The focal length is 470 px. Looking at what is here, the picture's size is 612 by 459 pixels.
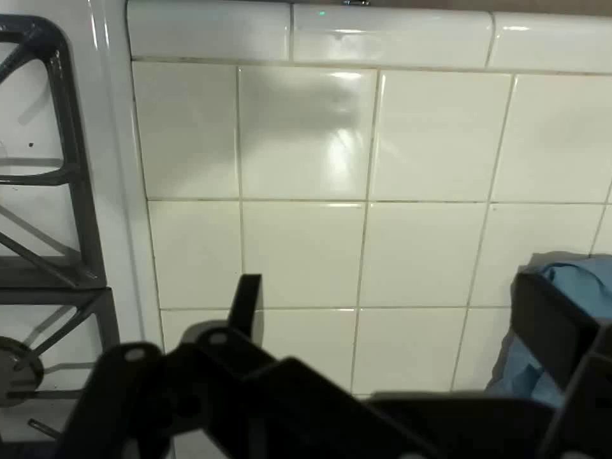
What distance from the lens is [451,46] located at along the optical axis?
372mm

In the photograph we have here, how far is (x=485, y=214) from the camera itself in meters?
0.434

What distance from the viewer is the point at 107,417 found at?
87mm

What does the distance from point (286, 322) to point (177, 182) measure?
0.583ft

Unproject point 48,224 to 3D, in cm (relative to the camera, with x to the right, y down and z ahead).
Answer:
(-23.6, -0.5, 42.7)

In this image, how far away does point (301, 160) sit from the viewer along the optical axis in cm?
40.6

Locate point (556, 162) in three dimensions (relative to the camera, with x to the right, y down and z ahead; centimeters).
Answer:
(22.1, -5.9, 41.5)

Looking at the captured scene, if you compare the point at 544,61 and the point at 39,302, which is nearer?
the point at 544,61

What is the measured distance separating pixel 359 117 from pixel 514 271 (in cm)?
22.2

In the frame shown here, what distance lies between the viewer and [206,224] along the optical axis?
1.406 feet

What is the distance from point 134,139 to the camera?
15.58 inches

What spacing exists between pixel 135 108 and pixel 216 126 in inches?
2.66

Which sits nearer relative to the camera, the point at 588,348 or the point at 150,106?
the point at 588,348

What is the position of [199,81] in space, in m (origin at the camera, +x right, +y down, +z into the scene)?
(-0.086, -0.120, 0.378)

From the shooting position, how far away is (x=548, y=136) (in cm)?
40.5

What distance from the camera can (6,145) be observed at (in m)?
0.399

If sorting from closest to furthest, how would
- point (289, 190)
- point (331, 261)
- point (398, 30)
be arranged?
1. point (398, 30)
2. point (289, 190)
3. point (331, 261)

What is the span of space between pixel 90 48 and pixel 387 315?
0.359 m

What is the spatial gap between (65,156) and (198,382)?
0.356m

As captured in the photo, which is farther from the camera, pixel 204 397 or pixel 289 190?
pixel 289 190

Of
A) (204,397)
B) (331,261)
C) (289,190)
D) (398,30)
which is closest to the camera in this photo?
(204,397)

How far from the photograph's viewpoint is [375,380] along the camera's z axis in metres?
0.515

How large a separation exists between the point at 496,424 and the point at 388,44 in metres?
0.337
